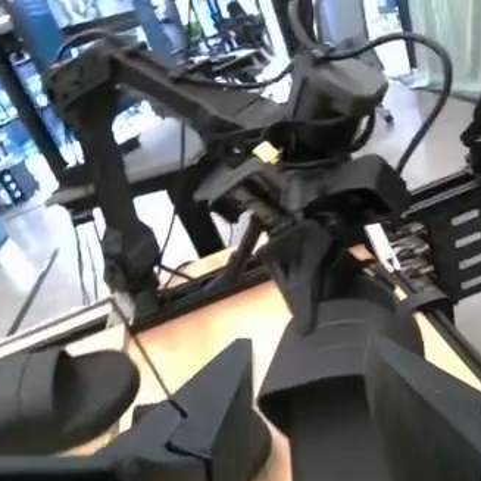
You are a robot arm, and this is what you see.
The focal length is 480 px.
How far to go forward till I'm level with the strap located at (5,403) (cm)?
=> about 21.5 centimetres
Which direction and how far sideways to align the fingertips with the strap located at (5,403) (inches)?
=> left 8.4 inches
